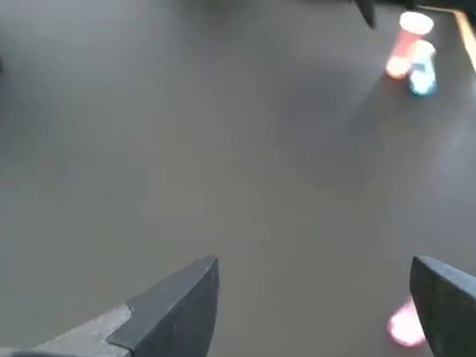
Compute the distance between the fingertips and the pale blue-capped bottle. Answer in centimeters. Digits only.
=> 35.4
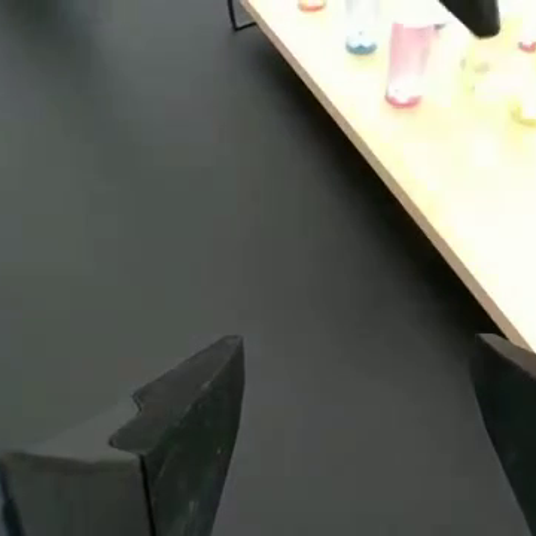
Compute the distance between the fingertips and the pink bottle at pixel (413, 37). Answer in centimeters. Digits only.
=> 22.4
